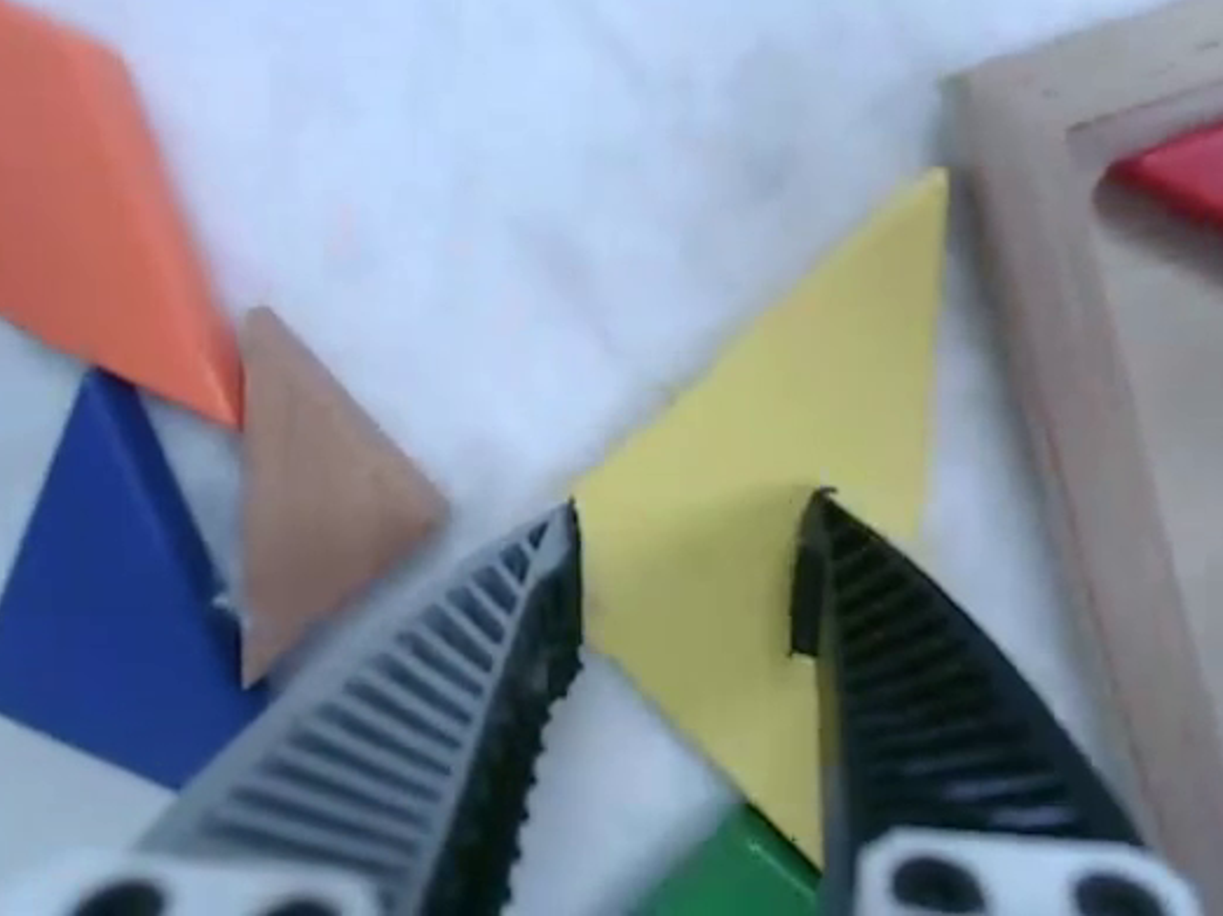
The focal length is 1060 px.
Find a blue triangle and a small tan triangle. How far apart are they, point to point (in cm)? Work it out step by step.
Blue triangle: pixel (94, 612), depth ≈ 12.9 cm
Small tan triangle: pixel (317, 483), depth ≈ 12.8 cm
Difference in the image plane ≈ 3.1 cm
Depth difference = 12.9 − 12.8 = 0.1 cm
Total distance = √(difference in the image plane² + depth difference²) = √(3.1² + 0.1²) = 3.1 cm
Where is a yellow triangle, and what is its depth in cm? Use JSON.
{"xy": [818, 413], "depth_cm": 13.0}
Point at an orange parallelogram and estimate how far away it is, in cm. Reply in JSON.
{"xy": [57, 179], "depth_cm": 12.1}
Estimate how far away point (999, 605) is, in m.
0.134
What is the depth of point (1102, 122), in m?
0.122
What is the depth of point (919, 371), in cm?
12.9
